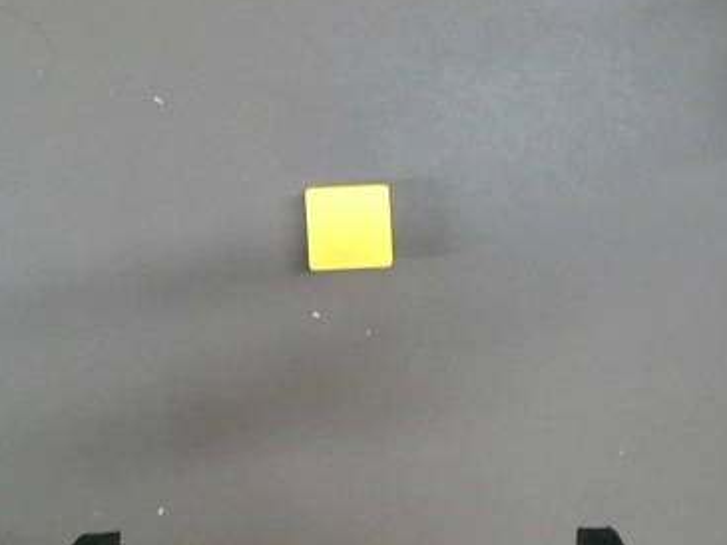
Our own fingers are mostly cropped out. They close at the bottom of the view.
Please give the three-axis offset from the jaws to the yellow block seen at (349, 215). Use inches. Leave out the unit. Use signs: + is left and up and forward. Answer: [+0.7, +2.1, +11.8]
